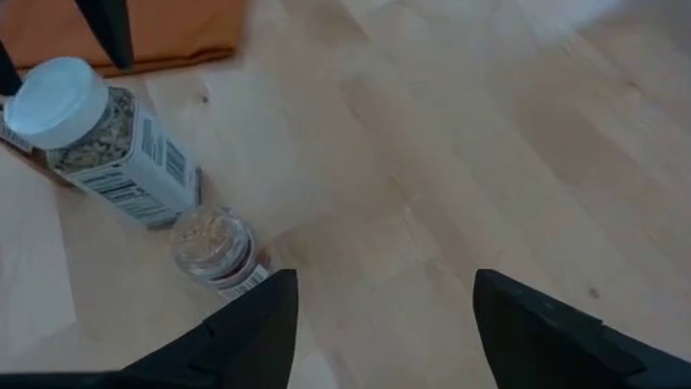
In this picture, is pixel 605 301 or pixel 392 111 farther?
pixel 392 111

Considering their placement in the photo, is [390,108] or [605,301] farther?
[390,108]

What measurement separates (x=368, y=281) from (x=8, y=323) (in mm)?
225

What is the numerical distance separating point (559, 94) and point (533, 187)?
0.077m

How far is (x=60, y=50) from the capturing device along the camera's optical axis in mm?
358

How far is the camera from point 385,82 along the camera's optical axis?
31.5cm

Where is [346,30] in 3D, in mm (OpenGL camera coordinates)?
(1, 129, -345)

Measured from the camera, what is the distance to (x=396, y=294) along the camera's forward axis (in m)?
0.240

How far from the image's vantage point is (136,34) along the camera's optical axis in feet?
1.170

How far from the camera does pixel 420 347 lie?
0.226 m

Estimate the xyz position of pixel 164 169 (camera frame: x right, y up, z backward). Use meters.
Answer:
(-0.101, 0.014, -0.240)

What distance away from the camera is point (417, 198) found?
26.8 cm

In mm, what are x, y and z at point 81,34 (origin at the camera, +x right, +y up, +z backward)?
(-222, 134, -365)

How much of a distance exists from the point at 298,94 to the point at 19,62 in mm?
239

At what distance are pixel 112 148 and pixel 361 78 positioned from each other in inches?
7.02

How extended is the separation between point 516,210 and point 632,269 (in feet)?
0.224

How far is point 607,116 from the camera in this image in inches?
10.96

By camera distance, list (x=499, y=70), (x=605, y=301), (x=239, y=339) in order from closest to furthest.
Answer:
1. (x=239, y=339)
2. (x=605, y=301)
3. (x=499, y=70)

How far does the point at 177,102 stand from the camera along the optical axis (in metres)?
0.332

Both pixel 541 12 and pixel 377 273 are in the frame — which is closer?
pixel 377 273

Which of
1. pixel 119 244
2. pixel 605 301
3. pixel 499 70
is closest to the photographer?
pixel 605 301

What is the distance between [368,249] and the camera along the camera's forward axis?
0.838 ft
